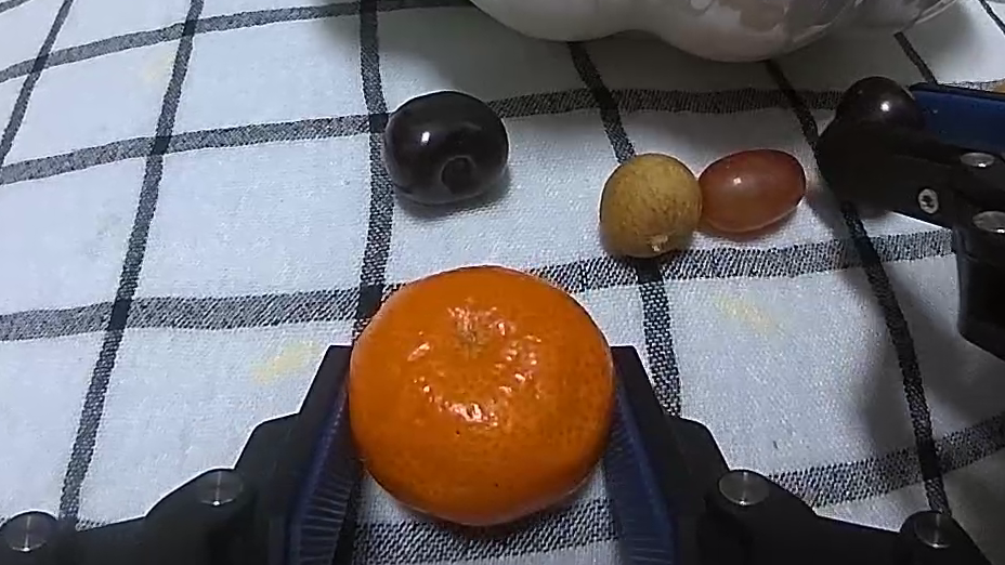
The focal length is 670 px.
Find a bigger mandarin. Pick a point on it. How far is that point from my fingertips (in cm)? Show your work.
Where the fingertips would meet: at (479, 368), depth ≈ 13.1 cm
Bigger mandarin: at (478, 373), depth ≈ 9.5 cm
Forward = object depth − fingertip depth = 9.5 − 13.1 = -3.6 cm
Right of the fingertips ≈ 0.0 cm
Down from the fingertips ≈ -0.9 cm
Straight-line distance = √(forward² + right² + down²) = √((-3.6)² + 0.0² + (-0.9)²) = 3.7 cm
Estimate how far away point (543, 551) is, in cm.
10.7
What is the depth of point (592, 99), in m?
0.177
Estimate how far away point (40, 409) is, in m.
0.121
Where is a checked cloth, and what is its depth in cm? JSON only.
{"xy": [105, 217], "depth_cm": 15.5}
